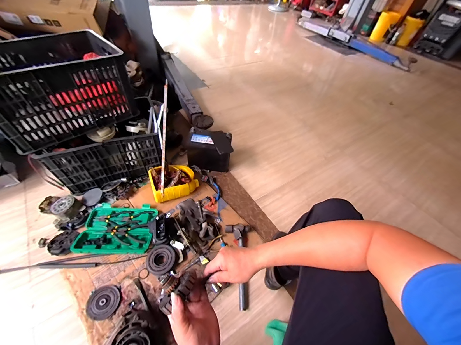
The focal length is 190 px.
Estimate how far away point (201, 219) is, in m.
0.864
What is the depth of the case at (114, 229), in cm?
83.1
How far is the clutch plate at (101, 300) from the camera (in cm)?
68.2
